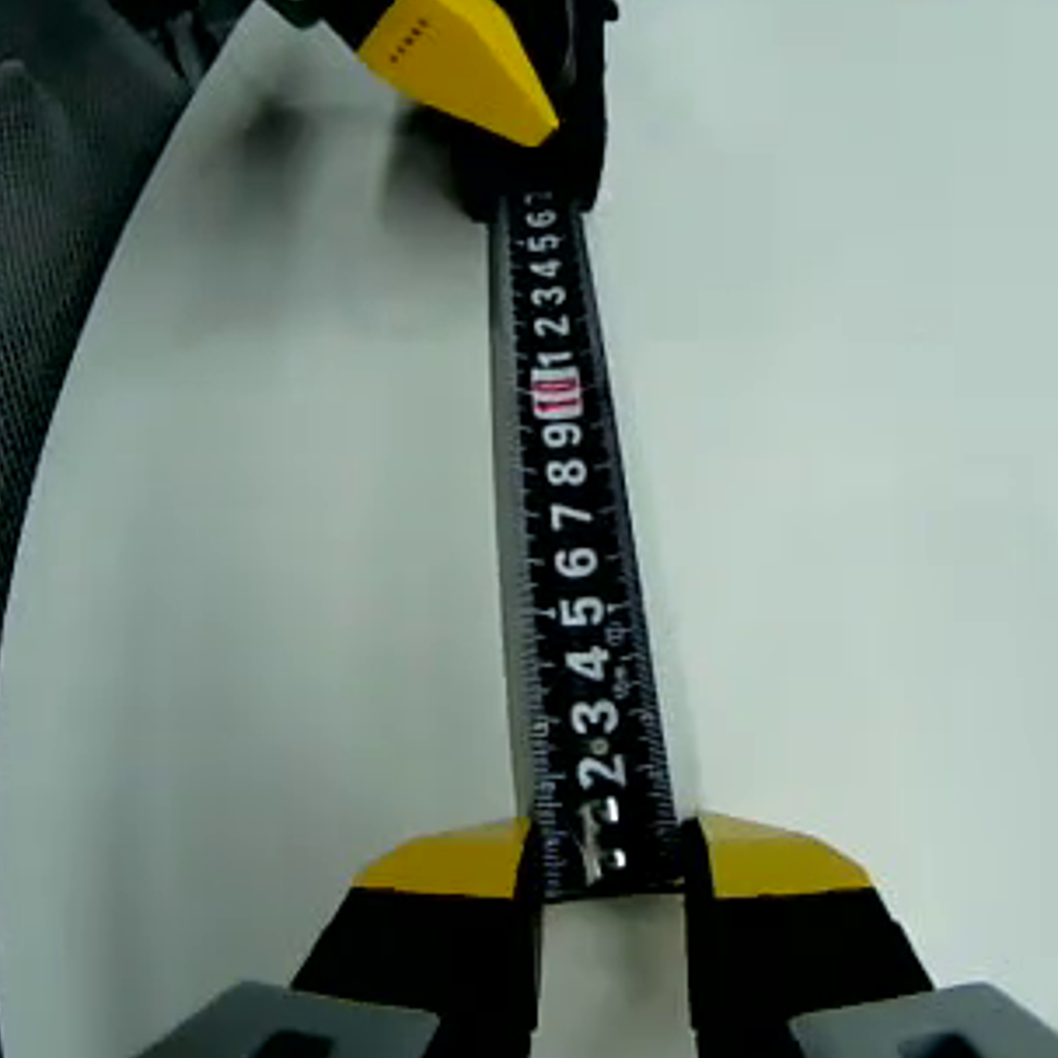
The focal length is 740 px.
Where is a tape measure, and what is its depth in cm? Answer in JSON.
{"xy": [588, 717], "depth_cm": 12.3}
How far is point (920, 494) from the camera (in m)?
0.157
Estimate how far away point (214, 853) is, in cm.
12.3
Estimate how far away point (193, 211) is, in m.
0.219
